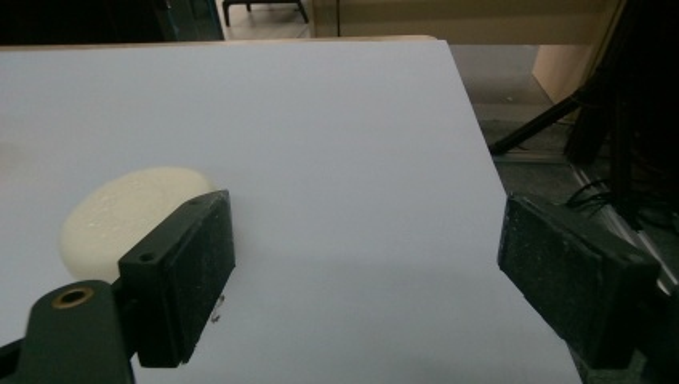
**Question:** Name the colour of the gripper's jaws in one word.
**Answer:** Black

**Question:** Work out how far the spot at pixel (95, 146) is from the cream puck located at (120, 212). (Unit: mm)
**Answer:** 158 millimetres

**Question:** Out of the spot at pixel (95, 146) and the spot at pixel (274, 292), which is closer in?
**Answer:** the spot at pixel (274, 292)

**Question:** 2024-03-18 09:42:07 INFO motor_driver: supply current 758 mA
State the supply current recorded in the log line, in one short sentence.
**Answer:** The recorded supply current is 758 mA.

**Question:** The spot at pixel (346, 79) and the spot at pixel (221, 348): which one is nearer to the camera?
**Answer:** the spot at pixel (221, 348)

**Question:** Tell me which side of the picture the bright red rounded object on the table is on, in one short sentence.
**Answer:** The rounded object on the table is cream rather than red, and it is on the left.

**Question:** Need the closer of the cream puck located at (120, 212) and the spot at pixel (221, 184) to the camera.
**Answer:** the cream puck located at (120, 212)

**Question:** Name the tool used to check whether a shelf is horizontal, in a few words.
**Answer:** A spirit level

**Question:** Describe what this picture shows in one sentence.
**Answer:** An open gripper with two dark jaws is held over a pale tabletop, with a rounded cream object partly behind the left jaw.

